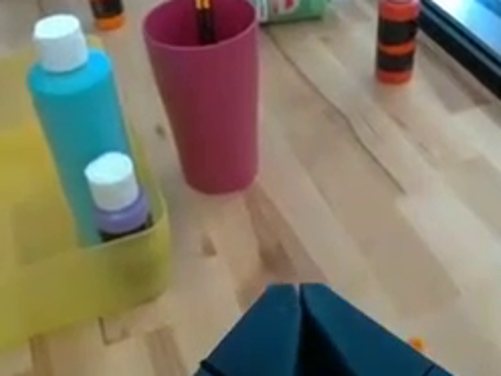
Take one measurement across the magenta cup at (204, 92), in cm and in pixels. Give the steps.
Real size ≈ 6.4 cm
Edges: (160, 92), (257, 92)
Size in the image = 257 - 160 = 97 px
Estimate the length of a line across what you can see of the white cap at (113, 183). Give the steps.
Real size ≈ 3.3 cm
Edges: (104, 153), (121, 209)
Size in the image = √((121 - 104)² + (209 - 153)²) = 59 px
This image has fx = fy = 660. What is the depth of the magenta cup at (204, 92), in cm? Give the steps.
Depth = focal length × real size / size in the image = 660 × 6.4 / 97 = 43.5 cm
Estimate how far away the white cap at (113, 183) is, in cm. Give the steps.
Depth = focal length × real size / size in the image = 660 × 3.3 / 59 = 36.9 cm
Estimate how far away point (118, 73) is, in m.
0.626
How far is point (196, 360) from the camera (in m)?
0.389
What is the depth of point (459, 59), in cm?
59.2
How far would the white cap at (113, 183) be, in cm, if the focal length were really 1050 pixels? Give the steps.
Depth = focal length × real size / size in the image = 1050 × 3.3 / 59 = 58.7 cm
